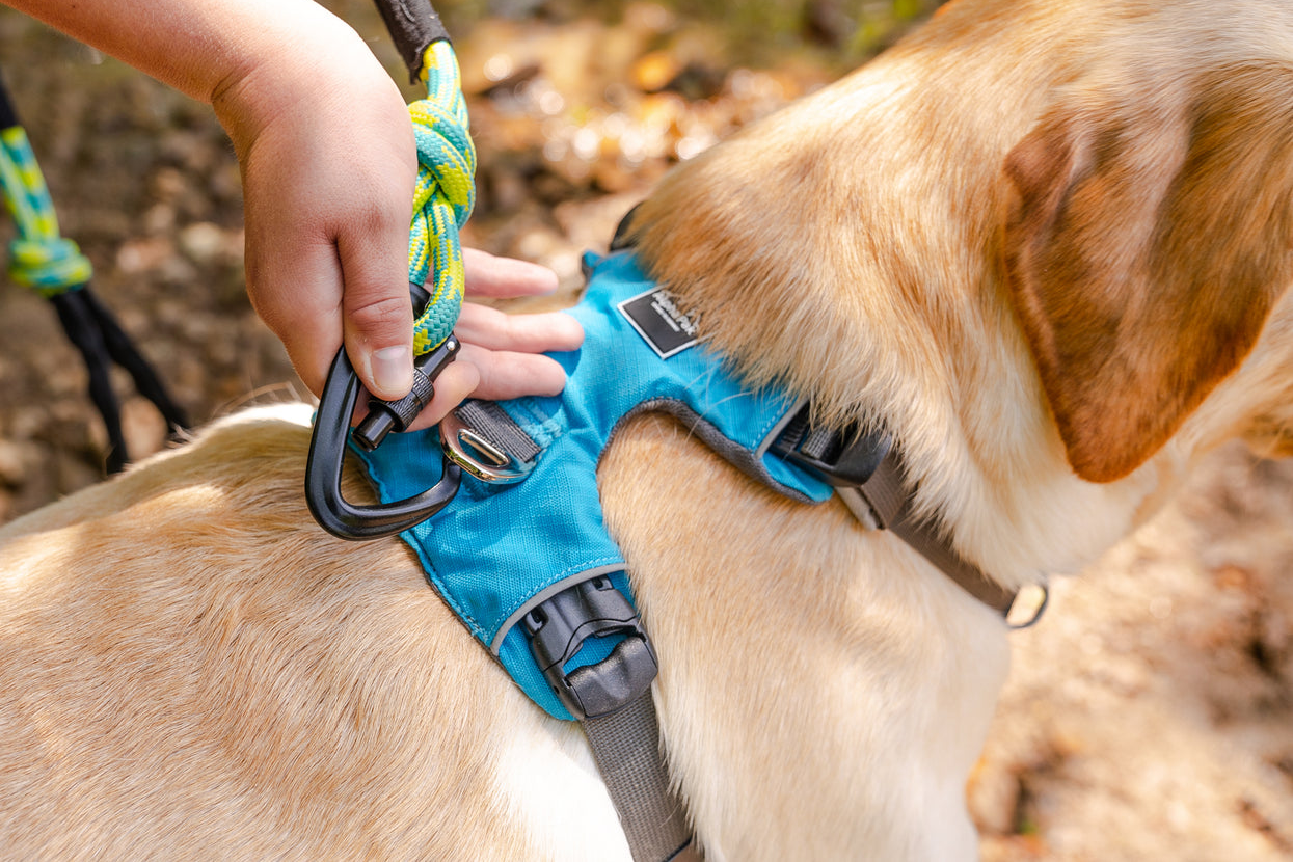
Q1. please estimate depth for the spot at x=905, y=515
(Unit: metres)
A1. 0.391 m

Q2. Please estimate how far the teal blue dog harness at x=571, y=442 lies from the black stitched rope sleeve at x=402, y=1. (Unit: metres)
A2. 0.165 m

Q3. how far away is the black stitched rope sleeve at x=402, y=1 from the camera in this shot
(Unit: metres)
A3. 0.397 m

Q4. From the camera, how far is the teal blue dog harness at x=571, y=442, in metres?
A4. 0.385 m

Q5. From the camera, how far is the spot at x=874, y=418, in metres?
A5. 0.378 m

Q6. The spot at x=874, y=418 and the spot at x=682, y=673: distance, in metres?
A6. 0.107 m

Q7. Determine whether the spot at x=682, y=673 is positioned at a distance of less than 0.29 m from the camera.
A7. no

